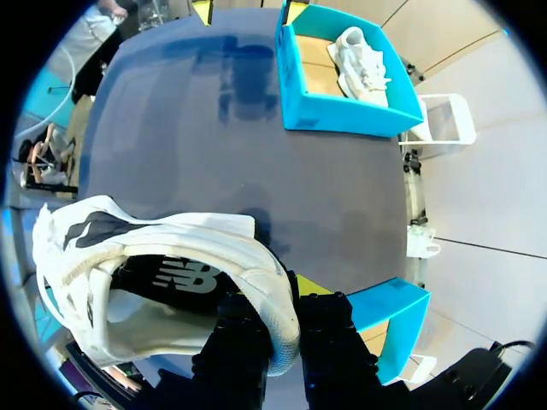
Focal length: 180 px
> Can you tell how far point (344, 284) is from the camera? [meters]
Approx. 0.401 metres
> What is the depth value of point (286, 231)? [meters]
Approx. 0.372 metres
> How far is point (336, 254) from where the picture was taken? [meters]
Approx. 0.395 metres
> Is point (220, 125) more in the foreground than point (302, 89)?
No
